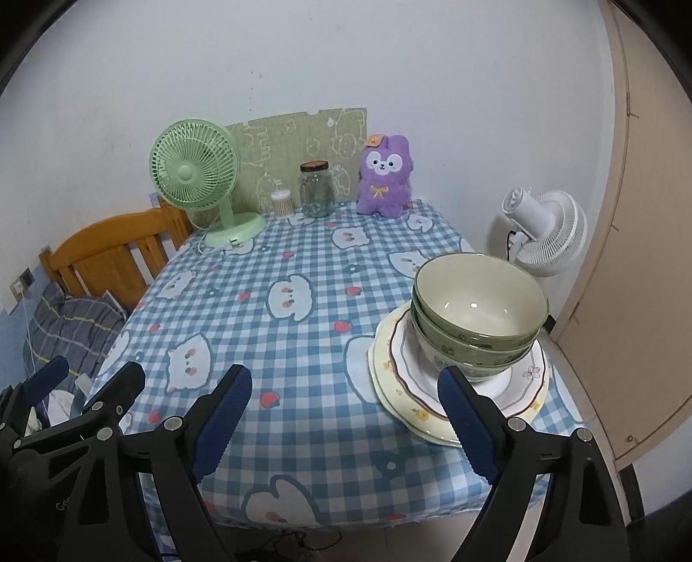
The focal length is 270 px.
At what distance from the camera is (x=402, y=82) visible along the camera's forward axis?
520 mm

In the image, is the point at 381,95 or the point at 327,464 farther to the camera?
the point at 381,95

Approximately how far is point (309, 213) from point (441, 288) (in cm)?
50.1

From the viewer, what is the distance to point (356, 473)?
212 millimetres

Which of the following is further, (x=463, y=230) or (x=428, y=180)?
(x=463, y=230)

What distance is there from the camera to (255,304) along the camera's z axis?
0.41 metres

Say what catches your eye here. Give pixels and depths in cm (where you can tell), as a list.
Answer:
- checked table [303, 328]: 36.9 cm
- glass jar [317, 188]
- purple plush toy [385, 177]: 59.2 cm
- green desk fan [195, 173]: 43.3 cm
- white fan [541, 229]: 59.3 cm

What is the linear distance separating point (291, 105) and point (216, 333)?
58.1cm

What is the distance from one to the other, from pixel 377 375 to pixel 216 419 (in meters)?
0.20

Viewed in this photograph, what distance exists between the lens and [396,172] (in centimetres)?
59.0

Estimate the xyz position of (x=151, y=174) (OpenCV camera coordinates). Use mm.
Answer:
(-429, -273, 432)

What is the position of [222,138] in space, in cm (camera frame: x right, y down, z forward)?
(-23.9, -31.1, 41.7)

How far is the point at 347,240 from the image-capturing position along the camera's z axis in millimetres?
560

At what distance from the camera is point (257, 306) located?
41.0 centimetres

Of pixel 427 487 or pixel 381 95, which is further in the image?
pixel 381 95

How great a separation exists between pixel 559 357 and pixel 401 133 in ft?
4.33

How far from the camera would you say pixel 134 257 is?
74.7cm

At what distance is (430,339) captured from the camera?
20.7 centimetres
